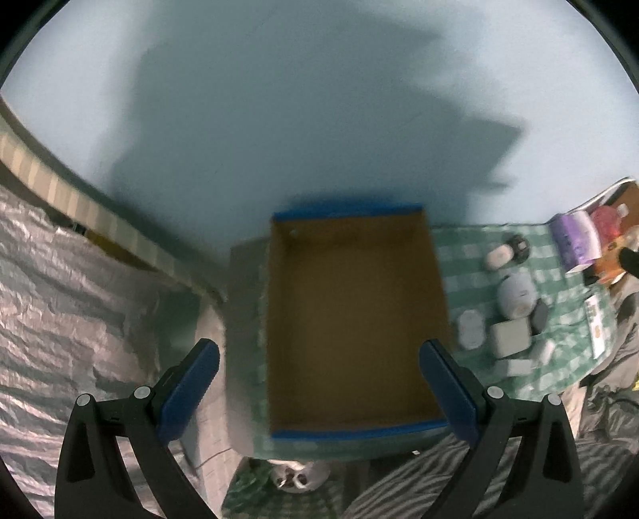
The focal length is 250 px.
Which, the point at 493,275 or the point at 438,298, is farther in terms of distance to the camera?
the point at 493,275

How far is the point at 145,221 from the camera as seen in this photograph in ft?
1.245

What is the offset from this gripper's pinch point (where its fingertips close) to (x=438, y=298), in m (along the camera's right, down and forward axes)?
(0.159, 0.003, 0.163)

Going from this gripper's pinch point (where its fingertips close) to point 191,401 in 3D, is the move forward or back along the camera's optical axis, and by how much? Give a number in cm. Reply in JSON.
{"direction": "back", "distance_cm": 5.3}

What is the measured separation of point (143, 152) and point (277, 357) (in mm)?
342

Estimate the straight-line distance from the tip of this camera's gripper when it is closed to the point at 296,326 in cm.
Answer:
27.1

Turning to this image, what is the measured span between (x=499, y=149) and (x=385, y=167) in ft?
0.599

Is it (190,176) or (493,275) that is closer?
(190,176)

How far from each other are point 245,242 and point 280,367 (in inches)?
9.90

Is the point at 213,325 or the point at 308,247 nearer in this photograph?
the point at 308,247

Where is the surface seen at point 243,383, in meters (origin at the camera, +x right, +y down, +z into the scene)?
(-0.126, 0.192, 0.364)

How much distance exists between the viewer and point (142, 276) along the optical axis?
0.390 metres

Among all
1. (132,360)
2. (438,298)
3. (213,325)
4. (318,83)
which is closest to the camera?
(318,83)

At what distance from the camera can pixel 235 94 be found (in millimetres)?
196

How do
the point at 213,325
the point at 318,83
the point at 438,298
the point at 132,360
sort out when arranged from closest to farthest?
the point at 318,83
the point at 438,298
the point at 132,360
the point at 213,325

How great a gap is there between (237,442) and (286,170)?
440mm

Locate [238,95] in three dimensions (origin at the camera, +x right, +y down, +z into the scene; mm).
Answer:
(-84, -182, 197)

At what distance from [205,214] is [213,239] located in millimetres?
88

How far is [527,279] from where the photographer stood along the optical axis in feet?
0.998

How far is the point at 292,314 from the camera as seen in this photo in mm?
401

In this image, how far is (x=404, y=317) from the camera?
38.2 cm

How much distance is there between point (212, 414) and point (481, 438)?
86.2cm

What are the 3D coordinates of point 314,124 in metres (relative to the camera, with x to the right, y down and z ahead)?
(-0.005, -0.165, 0.244)

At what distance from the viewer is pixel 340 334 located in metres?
0.383

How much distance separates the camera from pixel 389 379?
347mm

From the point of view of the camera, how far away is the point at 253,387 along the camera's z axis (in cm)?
36.1

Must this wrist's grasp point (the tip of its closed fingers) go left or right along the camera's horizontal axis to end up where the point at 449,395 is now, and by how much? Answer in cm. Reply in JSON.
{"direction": "right", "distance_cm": 5.2}
